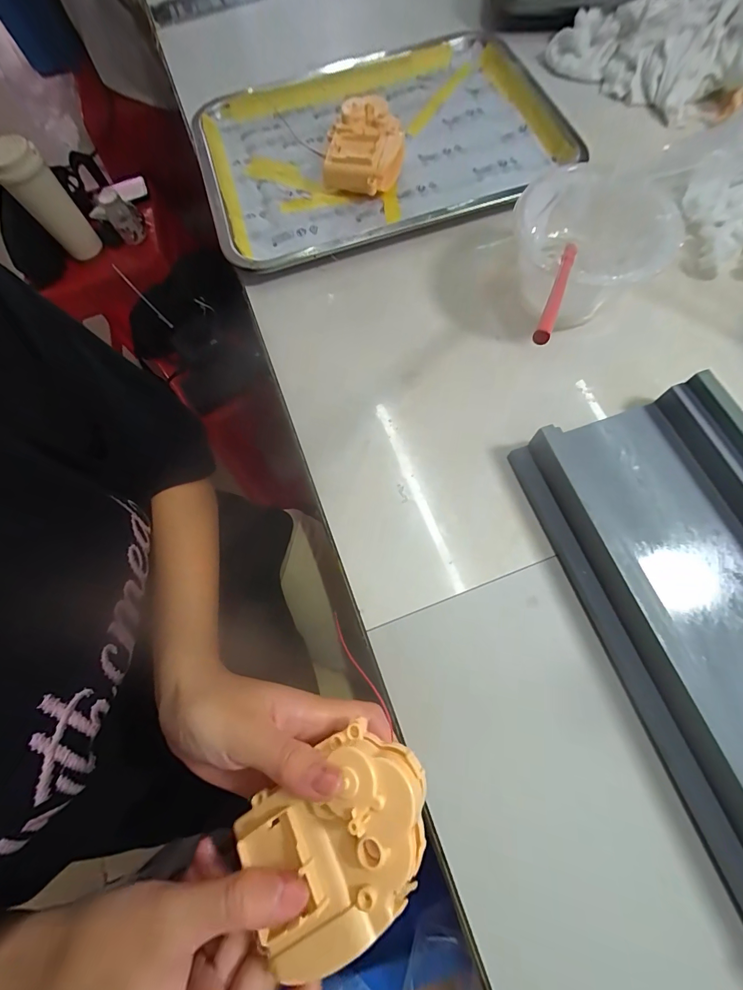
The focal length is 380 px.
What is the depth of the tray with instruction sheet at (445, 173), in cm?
39.1
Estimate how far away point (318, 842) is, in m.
0.167
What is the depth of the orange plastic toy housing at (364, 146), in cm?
37.1
